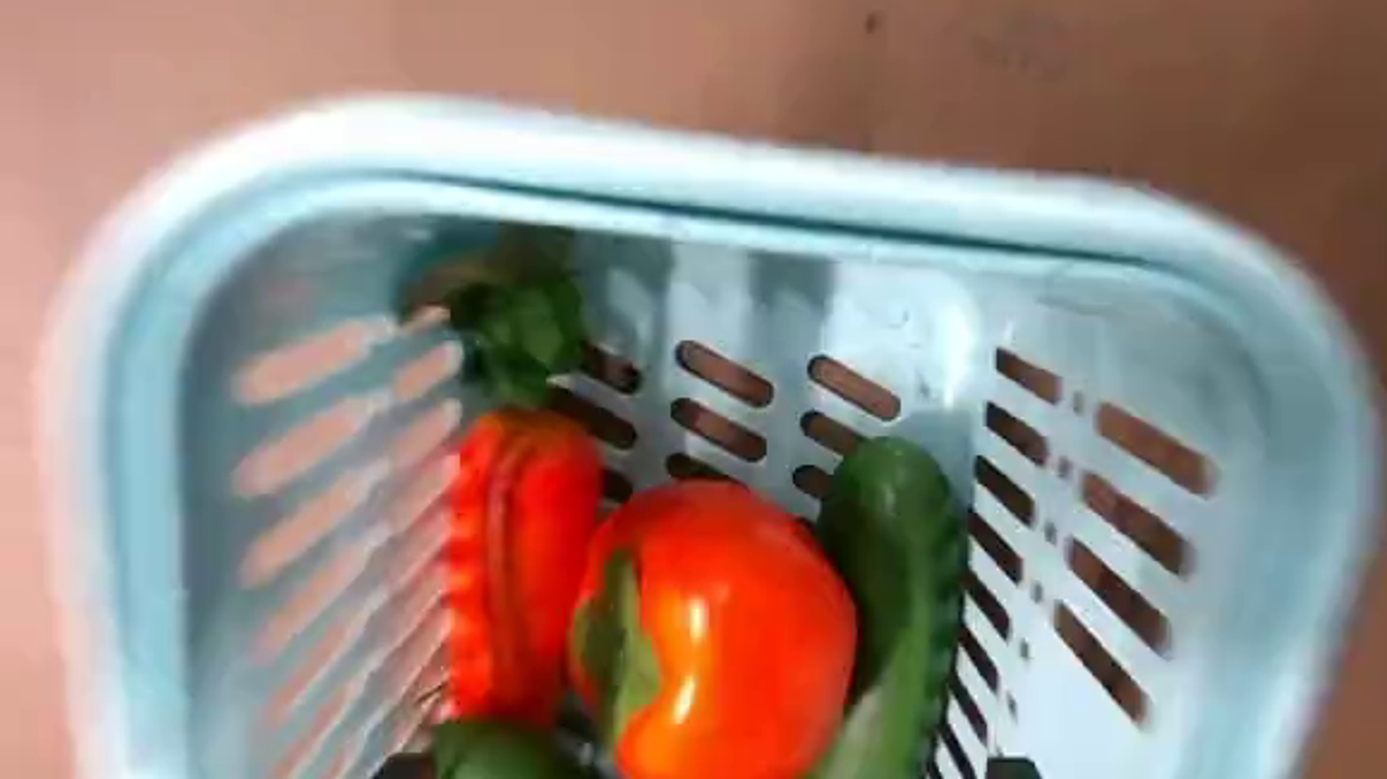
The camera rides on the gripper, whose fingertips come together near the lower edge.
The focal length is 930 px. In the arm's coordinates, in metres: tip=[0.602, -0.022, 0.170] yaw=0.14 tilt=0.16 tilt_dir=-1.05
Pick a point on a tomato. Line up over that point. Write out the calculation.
Tomato: pixel (715, 622)
Spot straight below the gripper: (716, 579)
Gap right in the image ≈ 0.000 m
Gap up in the image ≈ -0.009 m
Image right, in the arm's axes = (cos(yaw), sin(yaw)) = (cos(0.14), sin(0.14)) = (0.990, 0.140)
Image up, in the arm's axes = (-sin(yaw), cos(yaw)) = (-0.140, 0.990)
Move = gap right × image right + gap up × image up = 0.000 × (0.990, 0.140) + (-0.009) × (-0.140, 0.990) = (0.001, -0.009) m
Goal = tip + move = (0.602, -0.022) + (0.001, -0.009) = (0.603, -0.031) m
Length of the move = √(0.001² + (-0.009)²) = 0.009 m
Already lined up (within 0.02 m)? 0.009 < 0.02, so yes
